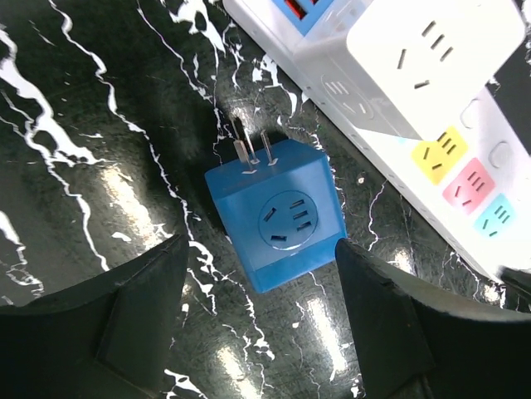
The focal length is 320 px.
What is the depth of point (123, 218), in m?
0.20
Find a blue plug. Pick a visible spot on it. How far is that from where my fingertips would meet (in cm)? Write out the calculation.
Where the fingertips would meet: at (262, 244), depth ≈ 14.9 cm
Blue plug: at (277, 204), depth ≈ 15.6 cm
Forward = object depth − fingertip depth = 15.6 − 14.9 = 0.7 cm
Right of the fingertips ≈ 0.7 cm
Down from the fingertips ≈ -1.9 cm
Straight-line distance = √(forward² + right² + down²) = √(0.7² + 0.7² + (-1.9)²) = 2.1 cm
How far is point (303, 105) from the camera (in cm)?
20.5
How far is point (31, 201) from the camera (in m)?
0.18
